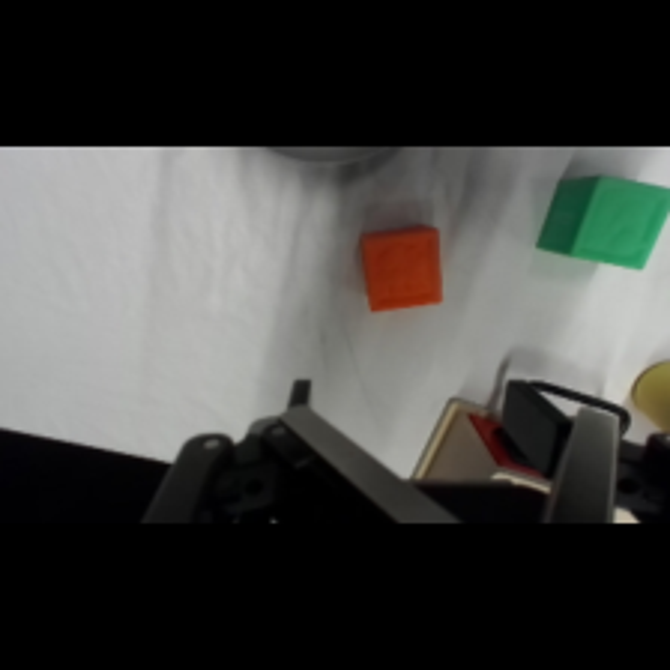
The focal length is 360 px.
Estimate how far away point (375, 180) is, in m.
0.296
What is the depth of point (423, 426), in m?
0.371
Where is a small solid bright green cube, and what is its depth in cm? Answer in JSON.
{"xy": [602, 219], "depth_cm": 25.4}
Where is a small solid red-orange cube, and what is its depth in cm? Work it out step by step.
Pixel: (402, 267)
Edge pixels: (399, 232), (405, 307)
Apparent size = sqrt((405 - 399)^2 + (307 - 232)^2) = 75 px
Real size ≈ 5.6 cm
Depth = focal length * real size / apparent size = 360 * 5.6 / 75 = 26.9 cm
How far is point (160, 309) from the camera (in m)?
0.338
